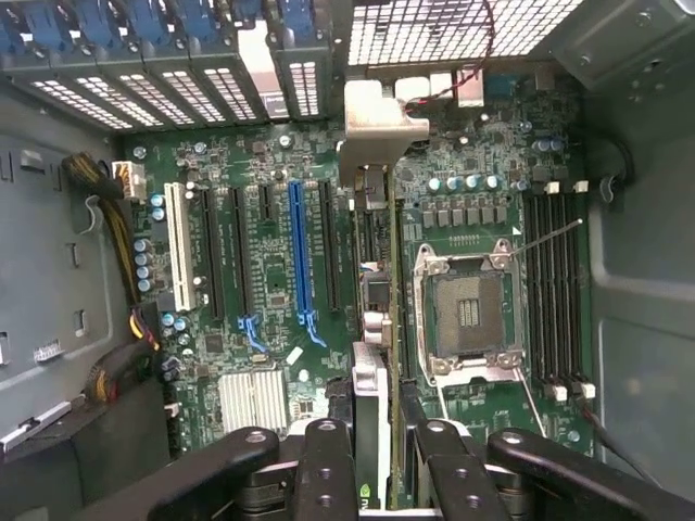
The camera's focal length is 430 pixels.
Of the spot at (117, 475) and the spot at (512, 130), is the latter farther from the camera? Yes
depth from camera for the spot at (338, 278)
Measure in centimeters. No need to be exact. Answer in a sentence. The distance from the camera to the spot at (338, 278) is 30cm.
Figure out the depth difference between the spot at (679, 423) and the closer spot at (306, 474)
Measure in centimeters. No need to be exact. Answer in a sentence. How much farther the spot at (679, 423) is than the spot at (306, 474) from the camera: 16cm.
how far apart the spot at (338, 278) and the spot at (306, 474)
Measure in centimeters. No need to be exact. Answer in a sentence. The direct distance between the spot at (338, 278) and the spot at (306, 474) works out to 22cm.
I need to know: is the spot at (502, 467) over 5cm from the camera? Yes
